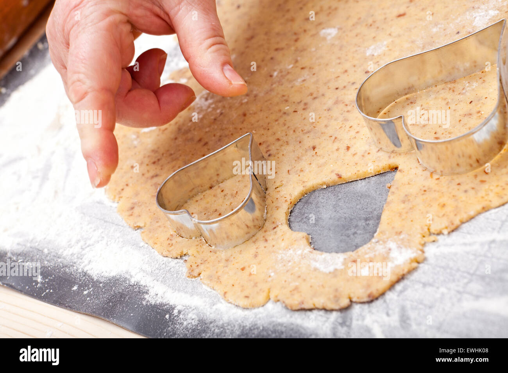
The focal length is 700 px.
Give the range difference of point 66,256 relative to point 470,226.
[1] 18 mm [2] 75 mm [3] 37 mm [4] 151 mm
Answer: [2] 75 mm
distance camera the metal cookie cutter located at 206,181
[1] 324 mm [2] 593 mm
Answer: [1] 324 mm
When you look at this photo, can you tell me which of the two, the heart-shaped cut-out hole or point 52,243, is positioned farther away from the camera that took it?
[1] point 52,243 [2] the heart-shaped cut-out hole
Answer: [1] point 52,243
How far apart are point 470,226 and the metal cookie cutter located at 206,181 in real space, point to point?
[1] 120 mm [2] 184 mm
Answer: [1] 120 mm
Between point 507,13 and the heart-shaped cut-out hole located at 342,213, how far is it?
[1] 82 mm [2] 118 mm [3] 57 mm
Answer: [2] 118 mm
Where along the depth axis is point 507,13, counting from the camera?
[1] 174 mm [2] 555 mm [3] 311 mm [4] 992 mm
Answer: [3] 311 mm
